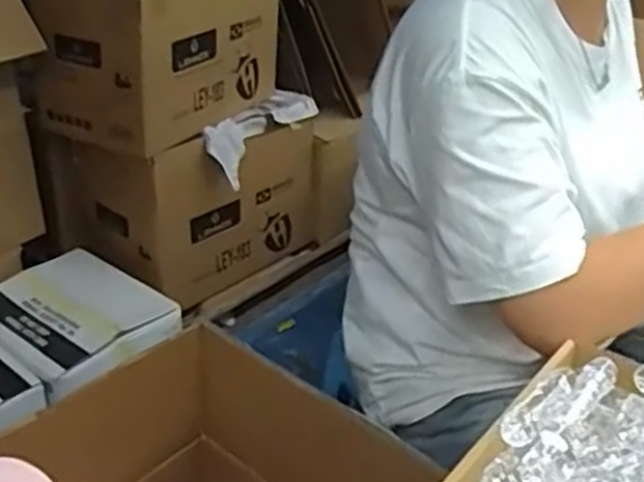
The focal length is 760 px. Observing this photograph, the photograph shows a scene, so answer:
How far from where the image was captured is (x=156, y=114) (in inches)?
65.92

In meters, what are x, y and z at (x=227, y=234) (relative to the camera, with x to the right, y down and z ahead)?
(-0.249, -0.018, 1.968)

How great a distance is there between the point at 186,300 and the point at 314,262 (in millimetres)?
473

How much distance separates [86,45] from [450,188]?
3.820ft

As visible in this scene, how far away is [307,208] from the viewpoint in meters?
2.13

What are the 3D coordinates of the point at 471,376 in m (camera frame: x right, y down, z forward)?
(0.166, 0.152, 0.885)

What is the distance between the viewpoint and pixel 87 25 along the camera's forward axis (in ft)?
5.15

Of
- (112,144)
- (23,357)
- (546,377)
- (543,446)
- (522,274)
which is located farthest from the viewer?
(112,144)

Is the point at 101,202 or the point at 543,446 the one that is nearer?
the point at 543,446

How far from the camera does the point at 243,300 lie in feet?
6.74

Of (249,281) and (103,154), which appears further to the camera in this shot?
(249,281)

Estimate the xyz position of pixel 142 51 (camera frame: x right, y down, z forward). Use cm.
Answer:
(-37.6, -39.8, 154.0)

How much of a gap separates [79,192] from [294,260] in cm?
65.2

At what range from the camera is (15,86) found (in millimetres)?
1693

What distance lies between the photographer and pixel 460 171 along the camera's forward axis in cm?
70.3

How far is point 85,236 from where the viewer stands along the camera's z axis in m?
1.88

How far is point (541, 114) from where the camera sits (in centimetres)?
70.2

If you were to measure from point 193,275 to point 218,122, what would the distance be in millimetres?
391

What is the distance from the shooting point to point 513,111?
26.81 inches

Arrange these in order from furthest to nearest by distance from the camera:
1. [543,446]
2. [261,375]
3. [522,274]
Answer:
[261,375]
[522,274]
[543,446]

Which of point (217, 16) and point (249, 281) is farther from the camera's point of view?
point (249, 281)

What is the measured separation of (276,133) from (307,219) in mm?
307

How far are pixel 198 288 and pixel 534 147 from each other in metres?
1.35
